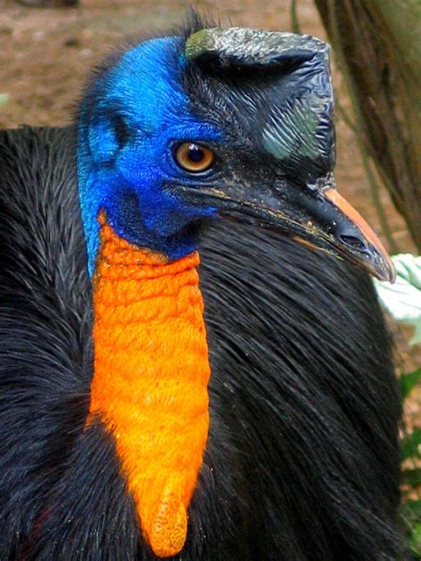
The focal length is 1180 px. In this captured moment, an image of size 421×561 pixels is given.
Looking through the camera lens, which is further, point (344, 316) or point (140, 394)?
point (344, 316)

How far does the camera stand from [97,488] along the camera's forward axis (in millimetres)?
1917

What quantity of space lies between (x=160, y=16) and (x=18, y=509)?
417cm

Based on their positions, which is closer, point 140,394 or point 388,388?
point 140,394

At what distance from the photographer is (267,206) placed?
5.74ft

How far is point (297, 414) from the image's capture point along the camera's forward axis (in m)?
2.49

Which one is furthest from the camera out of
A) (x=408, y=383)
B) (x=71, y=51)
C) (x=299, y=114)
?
(x=71, y=51)

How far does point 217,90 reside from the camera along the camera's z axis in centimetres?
173

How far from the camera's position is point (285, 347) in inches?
101

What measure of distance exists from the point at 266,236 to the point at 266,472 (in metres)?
0.60

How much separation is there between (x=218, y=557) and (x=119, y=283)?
0.52m

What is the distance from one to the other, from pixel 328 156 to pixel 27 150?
1.35m

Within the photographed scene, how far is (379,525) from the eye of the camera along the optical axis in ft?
8.47

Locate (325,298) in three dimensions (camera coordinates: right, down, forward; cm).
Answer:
(26, 4, 267)

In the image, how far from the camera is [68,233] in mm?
2600

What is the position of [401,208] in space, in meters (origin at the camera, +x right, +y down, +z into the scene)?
(0.53, -0.20, 3.24)

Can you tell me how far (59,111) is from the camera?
5.04m

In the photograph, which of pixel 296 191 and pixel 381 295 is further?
pixel 381 295

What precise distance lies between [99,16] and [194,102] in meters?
4.46

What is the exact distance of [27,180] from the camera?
2.76 meters

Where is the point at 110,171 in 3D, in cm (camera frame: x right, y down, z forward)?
(-16, -17, 183)

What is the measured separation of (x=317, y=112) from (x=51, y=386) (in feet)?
2.70

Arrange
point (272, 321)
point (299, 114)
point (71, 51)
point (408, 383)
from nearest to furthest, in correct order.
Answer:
point (299, 114) → point (272, 321) → point (408, 383) → point (71, 51)
